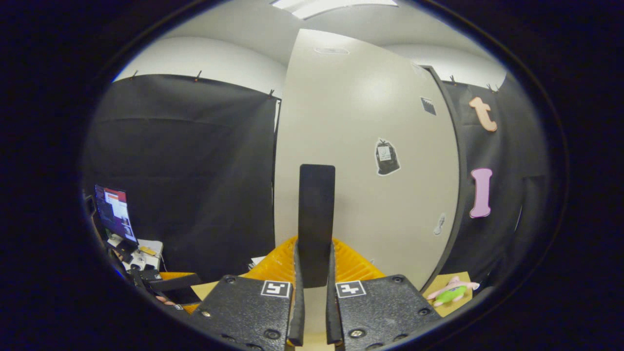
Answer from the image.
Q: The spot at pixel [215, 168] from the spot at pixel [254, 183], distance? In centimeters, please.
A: 22.3
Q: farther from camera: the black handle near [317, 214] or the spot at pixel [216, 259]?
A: spot at pixel [216, 259]
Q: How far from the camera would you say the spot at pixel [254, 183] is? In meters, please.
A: 0.779
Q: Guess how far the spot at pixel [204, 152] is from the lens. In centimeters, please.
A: 59.2
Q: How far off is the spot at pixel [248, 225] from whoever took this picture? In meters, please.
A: 0.760
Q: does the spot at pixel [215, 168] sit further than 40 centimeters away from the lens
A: yes
